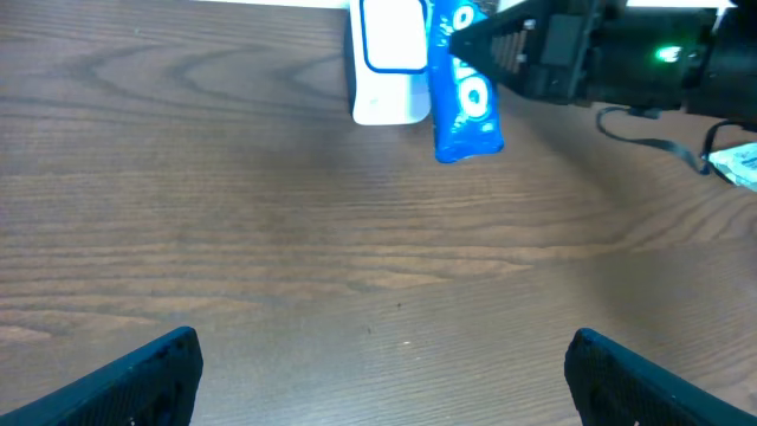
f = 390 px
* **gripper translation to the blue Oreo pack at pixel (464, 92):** 0.06 m right / 0.03 m up / 0.23 m forward
